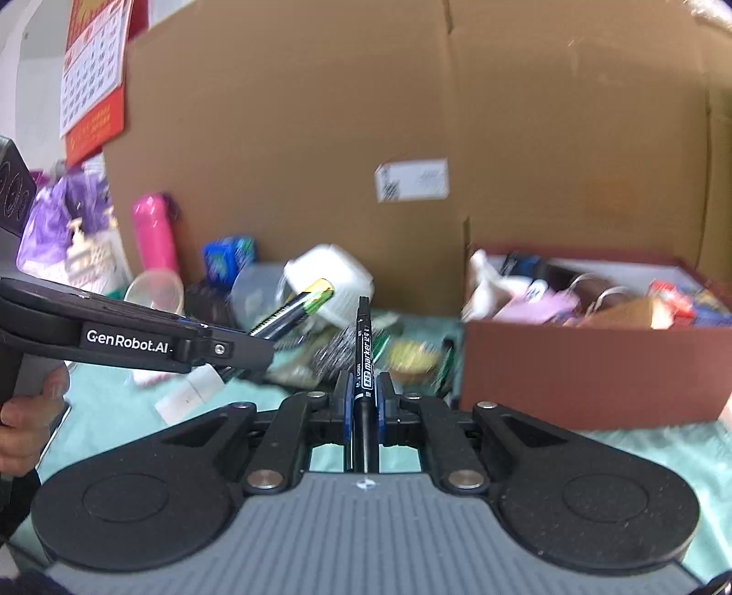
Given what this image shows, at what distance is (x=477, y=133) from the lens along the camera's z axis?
0.324 m

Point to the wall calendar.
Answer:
(94, 69)

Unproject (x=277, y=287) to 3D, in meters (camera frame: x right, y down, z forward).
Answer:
(-0.108, -0.017, 0.392)

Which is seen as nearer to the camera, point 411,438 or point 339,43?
point 411,438

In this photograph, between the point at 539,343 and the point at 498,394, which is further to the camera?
the point at 498,394

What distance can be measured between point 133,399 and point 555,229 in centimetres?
53.1

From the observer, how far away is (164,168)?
0.465 meters

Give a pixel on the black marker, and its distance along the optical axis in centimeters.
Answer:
(365, 362), 13.8 centimeters

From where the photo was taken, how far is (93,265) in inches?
23.36

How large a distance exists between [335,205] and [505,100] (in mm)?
241

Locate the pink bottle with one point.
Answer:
(154, 234)

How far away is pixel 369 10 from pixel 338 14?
0.123 ft

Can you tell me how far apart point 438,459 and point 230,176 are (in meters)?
0.480

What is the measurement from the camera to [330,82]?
33.8 centimetres

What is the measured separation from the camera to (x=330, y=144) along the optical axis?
0.377m

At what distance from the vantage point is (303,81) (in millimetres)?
346

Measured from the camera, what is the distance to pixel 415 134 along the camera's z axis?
0.344 m

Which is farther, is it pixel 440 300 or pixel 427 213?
pixel 440 300

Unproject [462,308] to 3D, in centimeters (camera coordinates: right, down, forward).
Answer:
(12.0, 0.9, 42.9)

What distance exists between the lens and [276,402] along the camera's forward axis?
0.314 metres
